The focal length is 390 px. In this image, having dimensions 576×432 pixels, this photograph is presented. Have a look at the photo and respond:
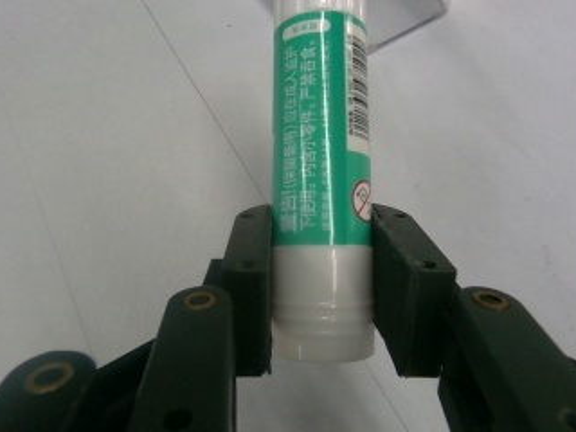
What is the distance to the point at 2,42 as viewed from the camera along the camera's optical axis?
0.722 feet

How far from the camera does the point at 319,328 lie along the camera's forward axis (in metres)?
0.076

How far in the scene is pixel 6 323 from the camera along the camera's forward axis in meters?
0.164

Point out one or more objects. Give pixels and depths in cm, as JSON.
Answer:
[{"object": "tube", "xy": [323, 171], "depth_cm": 7.9}]

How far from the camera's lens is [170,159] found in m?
0.185

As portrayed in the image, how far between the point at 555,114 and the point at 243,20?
0.161m

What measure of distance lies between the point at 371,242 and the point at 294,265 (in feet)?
0.058

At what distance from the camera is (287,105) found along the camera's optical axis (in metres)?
0.083

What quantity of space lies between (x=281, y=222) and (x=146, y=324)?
0.105m

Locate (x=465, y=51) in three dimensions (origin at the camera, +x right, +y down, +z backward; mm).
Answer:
(88, -82, -194)

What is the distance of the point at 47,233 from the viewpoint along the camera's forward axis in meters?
0.177

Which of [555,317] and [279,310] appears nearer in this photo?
[279,310]

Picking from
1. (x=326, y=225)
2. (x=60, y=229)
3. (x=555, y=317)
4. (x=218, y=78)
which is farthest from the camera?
(x=218, y=78)

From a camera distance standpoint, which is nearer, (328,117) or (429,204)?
(328,117)

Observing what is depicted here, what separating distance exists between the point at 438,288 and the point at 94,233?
0.515 feet

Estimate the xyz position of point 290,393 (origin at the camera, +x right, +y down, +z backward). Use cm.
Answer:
(0.1, 6.7, -14.7)

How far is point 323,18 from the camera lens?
82 millimetres

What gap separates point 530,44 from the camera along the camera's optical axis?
19.2cm
